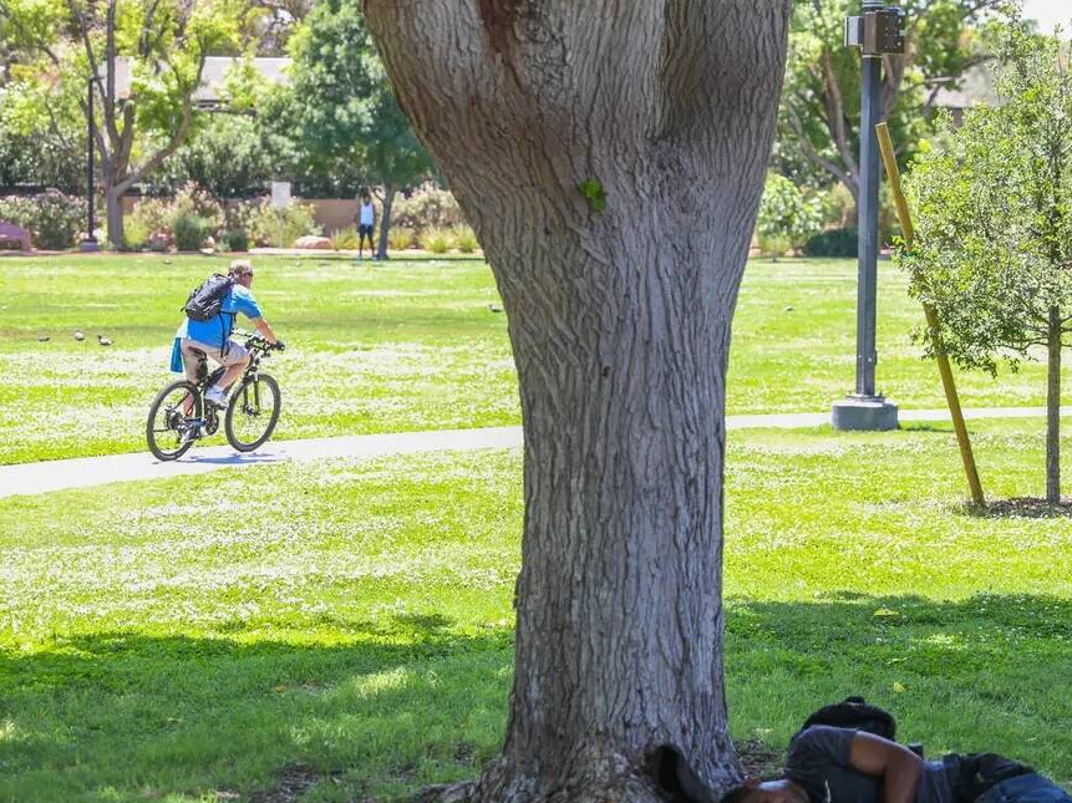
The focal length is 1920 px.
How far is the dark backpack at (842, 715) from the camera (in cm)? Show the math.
Edge pixels: (801, 724), (897, 734)
True size ≈ 30.0 cm
Size in pixels = √((897 - 801)² + (734 - 724)²) = 97 px
Depth = focal length · true size / size in pixels = 1920 · 30.0 / 97 = 593.8 cm
